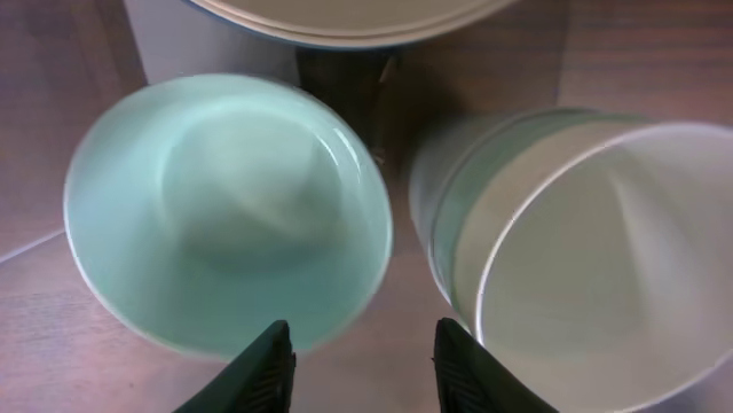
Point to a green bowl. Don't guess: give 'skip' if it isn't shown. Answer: (229, 207)
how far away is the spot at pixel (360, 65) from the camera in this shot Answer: 0.184 meters
